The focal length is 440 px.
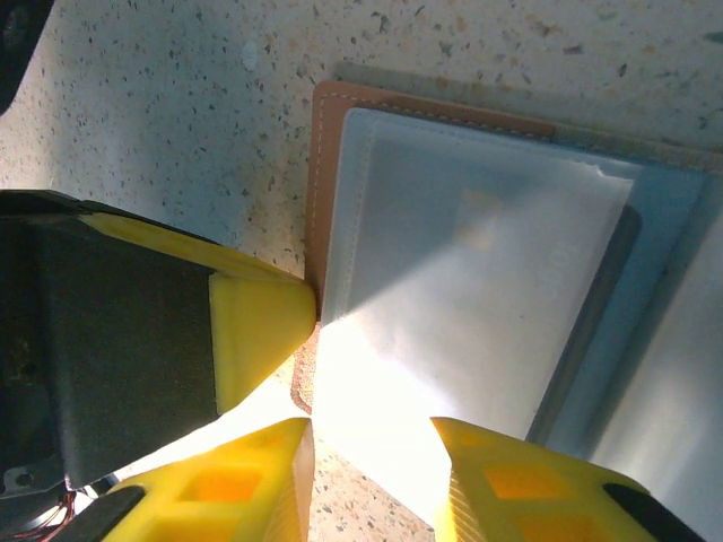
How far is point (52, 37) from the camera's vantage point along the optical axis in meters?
0.196

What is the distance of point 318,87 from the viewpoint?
0.379 ft

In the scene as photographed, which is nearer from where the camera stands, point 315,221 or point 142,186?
point 315,221

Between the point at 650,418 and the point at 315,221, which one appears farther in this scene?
the point at 315,221

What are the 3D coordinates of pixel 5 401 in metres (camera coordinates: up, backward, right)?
(-0.027, -0.093, -0.076)

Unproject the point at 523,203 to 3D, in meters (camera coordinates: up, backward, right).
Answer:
(0.013, -0.080, 0.029)

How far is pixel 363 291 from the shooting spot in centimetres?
11.0

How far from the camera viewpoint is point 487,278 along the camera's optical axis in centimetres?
8.8

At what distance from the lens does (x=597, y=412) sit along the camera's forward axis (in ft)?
0.275

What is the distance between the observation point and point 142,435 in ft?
0.323

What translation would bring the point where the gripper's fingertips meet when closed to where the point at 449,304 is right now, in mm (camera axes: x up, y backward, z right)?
(28, -2, 17)

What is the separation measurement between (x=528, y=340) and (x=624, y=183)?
0.033m

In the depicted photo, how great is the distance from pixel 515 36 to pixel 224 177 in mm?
101

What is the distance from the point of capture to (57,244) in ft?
0.278

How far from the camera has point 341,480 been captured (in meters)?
0.154

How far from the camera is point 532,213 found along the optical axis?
80 millimetres

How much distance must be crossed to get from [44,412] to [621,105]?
0.132 m

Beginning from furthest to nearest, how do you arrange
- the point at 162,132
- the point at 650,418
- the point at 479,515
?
the point at 162,132, the point at 650,418, the point at 479,515

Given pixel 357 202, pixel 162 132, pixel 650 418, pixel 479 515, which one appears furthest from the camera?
pixel 162 132

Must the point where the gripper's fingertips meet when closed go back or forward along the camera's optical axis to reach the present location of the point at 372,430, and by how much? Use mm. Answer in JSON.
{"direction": "forward", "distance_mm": 28}

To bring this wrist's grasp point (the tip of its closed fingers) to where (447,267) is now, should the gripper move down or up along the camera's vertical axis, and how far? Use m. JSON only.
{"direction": "up", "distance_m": 0.036}

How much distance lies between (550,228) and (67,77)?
0.221 m

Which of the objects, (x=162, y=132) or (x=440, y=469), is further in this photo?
(x=162, y=132)

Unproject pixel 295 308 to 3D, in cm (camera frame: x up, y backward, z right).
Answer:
(-0.9, -12.0, -1.8)

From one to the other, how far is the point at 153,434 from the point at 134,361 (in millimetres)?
18

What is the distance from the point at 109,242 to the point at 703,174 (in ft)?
0.354

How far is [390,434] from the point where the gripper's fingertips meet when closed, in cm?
2.6
